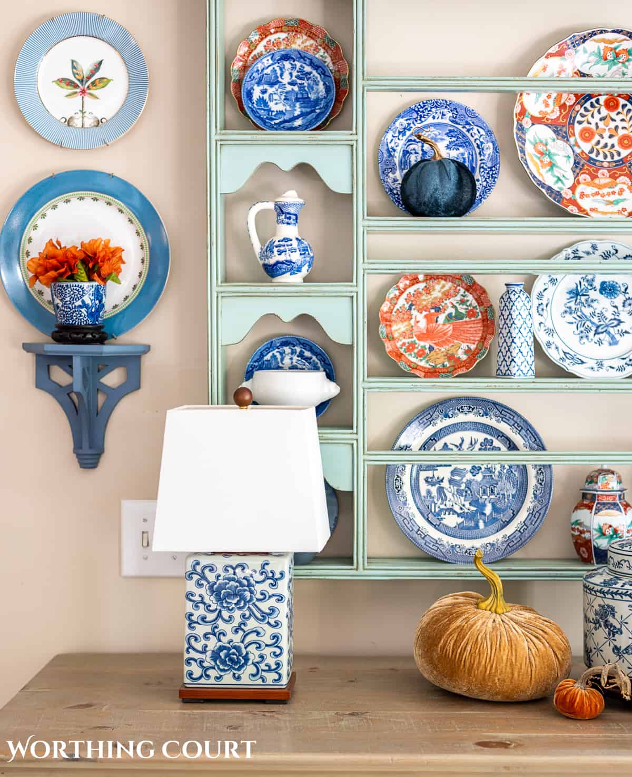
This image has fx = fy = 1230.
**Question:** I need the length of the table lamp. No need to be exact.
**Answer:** 0.4 meters

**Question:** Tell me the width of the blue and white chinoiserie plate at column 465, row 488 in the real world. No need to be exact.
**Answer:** 0.3 meters

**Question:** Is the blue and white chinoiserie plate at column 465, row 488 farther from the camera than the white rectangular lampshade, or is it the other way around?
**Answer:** the blue and white chinoiserie plate

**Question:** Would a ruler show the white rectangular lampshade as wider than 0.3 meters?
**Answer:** no

